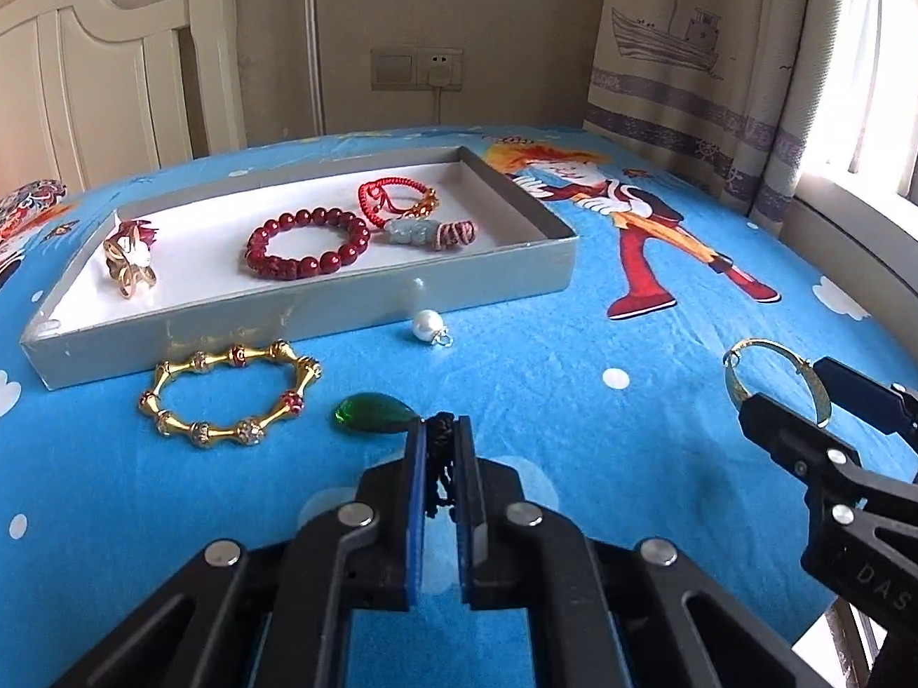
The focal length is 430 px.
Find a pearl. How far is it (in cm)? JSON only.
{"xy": [427, 326], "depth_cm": 18.7}
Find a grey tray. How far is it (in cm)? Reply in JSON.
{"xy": [315, 302], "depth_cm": 18.1}
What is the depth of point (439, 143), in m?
0.461
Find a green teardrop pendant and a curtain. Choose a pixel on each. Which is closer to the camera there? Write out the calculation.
Green teardrop pendant: pixel (373, 412), depth ≈ 15.2 cm
Curtain: pixel (722, 25), depth ≈ 39.3 cm
Compare the depths: 15.2 < 39.3
Answer: green teardrop pendant
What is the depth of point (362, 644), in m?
0.094
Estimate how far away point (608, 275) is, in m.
0.241
